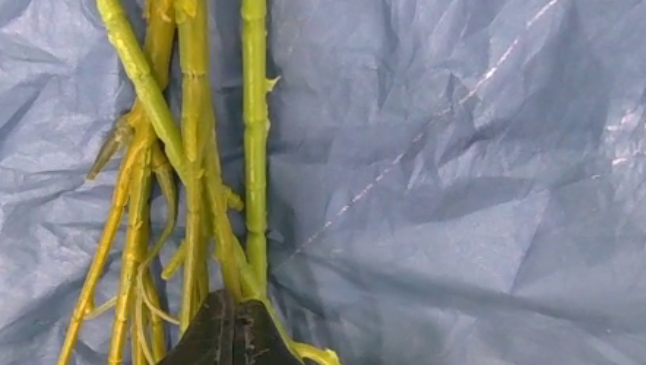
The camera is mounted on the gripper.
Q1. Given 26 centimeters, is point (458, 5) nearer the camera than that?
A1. yes

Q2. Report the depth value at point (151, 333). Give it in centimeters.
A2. 15.3 centimeters from the camera.

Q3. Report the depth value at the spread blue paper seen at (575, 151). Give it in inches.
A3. It's 5.2 inches away.

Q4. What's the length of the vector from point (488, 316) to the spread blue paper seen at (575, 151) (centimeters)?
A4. That's roughly 4.7 centimeters.

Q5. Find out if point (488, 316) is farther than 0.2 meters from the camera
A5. no

